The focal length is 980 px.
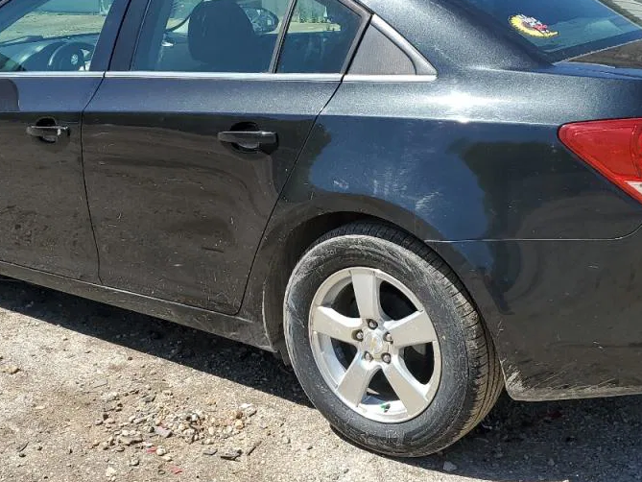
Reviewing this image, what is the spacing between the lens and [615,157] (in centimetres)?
258

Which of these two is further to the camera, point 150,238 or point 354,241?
point 150,238

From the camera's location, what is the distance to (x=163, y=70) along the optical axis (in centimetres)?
355

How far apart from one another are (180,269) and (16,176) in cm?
94

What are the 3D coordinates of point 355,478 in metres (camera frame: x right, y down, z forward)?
(0.11, 0.74, 3.09)

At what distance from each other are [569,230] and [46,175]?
84.8 inches

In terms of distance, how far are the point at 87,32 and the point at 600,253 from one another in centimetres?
226

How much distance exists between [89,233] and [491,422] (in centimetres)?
167

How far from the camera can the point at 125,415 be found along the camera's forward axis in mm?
3522

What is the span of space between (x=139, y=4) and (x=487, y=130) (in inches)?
62.8

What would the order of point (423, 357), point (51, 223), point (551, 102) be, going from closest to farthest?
1. point (551, 102)
2. point (423, 357)
3. point (51, 223)

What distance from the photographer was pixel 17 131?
392 centimetres

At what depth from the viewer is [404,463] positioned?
124 inches

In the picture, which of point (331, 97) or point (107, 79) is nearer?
point (331, 97)

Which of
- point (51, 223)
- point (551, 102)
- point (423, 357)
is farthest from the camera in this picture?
point (51, 223)

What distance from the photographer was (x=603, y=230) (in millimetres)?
2614

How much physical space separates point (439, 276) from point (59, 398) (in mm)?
1624

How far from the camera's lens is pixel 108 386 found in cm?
375

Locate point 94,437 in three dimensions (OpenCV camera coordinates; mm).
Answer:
(-772, 666, 3381)

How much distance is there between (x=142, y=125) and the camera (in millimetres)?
3494

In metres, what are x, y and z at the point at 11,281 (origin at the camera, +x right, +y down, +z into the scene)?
(-1.57, 0.20, 5.00)

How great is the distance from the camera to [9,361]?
159 inches

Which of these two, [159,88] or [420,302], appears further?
[159,88]
